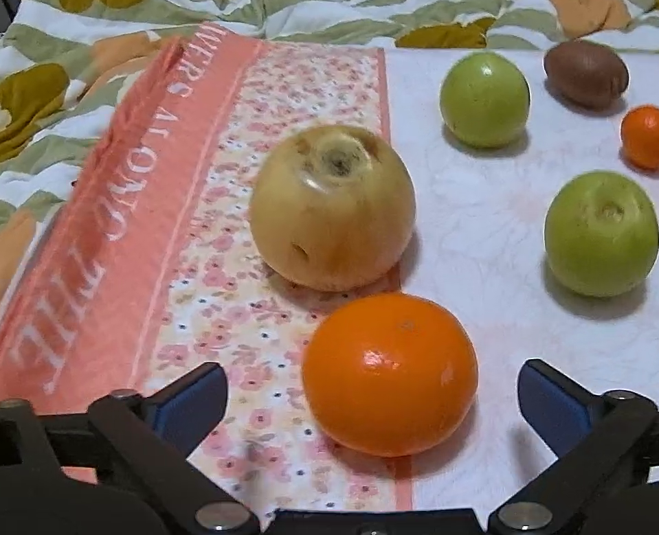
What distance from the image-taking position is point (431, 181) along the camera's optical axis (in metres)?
0.269

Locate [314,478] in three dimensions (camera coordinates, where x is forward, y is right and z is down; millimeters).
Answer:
(172, -6, 75)

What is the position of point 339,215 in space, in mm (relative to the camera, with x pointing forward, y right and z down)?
(191, 3, -19)

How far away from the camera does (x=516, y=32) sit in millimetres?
698

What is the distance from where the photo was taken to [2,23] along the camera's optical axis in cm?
122.7

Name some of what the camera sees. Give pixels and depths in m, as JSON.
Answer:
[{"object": "orange", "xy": [389, 373], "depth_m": 0.152}, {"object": "striped quilt", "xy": [31, 104], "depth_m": 0.781}, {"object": "yellowish apple", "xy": [333, 207], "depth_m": 0.191}, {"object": "floral tablecloth", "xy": [512, 323], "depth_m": 0.204}]

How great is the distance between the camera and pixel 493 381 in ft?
0.617

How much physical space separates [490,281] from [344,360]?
94 mm

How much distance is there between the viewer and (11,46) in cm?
84.9

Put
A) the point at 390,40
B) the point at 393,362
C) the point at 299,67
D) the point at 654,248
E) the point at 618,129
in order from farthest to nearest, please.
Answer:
the point at 390,40
the point at 299,67
the point at 618,129
the point at 654,248
the point at 393,362

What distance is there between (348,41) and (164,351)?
0.715 m

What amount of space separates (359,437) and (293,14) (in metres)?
0.890

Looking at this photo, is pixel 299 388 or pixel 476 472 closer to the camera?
pixel 476 472

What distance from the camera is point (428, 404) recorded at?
5.94 inches

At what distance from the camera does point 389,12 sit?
0.885 m

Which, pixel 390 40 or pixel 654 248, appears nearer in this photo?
pixel 654 248

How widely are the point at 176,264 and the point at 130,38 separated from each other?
0.773 metres

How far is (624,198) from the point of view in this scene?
182 millimetres
